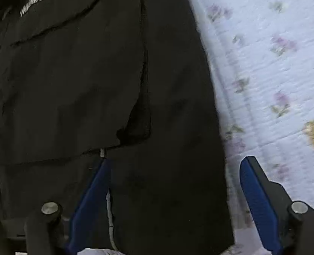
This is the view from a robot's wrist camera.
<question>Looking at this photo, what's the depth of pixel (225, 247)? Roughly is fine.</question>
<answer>13 cm or so.</answer>
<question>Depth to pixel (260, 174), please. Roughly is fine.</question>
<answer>It's roughly 10 cm from the lens.</answer>
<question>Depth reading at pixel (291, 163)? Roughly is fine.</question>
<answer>13 cm from the camera.</answer>
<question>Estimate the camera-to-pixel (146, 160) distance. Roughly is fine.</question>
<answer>That's 15 cm.</answer>
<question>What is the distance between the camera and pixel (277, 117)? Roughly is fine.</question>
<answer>Around 13 cm.</answer>
